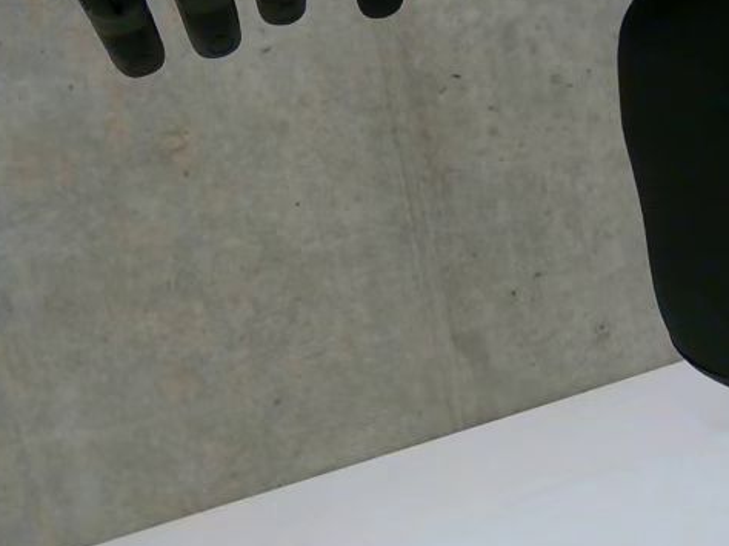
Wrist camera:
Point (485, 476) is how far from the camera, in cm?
66.2 centimeters
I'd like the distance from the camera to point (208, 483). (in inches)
28.0 inches
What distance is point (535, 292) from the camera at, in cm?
75.2 centimeters
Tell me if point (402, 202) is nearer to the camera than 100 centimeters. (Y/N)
Y
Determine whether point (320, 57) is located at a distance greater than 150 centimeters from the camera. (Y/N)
N
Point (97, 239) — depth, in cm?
65.1 centimeters
